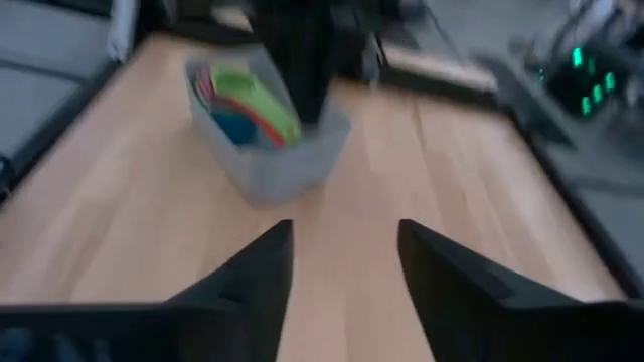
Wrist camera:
The left/right gap between the gripper fingers and the basket at (280, 175) measures 52 mm left.
The depth of the basket at (280, 175) is 347 mm.
